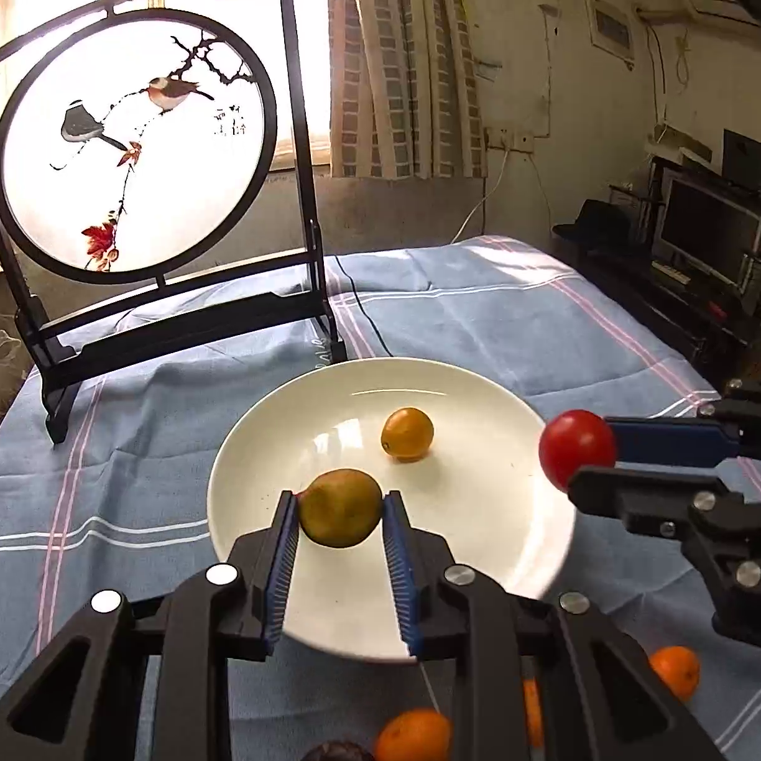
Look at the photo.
**Question:** Is a right pan the correct fix for the black stand at (63, 366) being off-centre?
**Answer:** no

**Question:** If the red tomato at (577, 439) were picked up and set down right beside the orange-yellow fruit at (408, 430), would it have moved mostly toward the camera or away from the camera?
**Answer:** away from the camera

**Question:** Should a gripper that must stay clear of the orange-yellow fruit at (408, 430) avoid moving left from the red tomato at (577, 439), as seen by the camera?
**Answer:** yes

**Question:** On a mirror-reversed display of this view, which side of the red tomato at (577, 439) would the orange-yellow fruit at (408, 430) show up on, left or right?
**Answer:** right

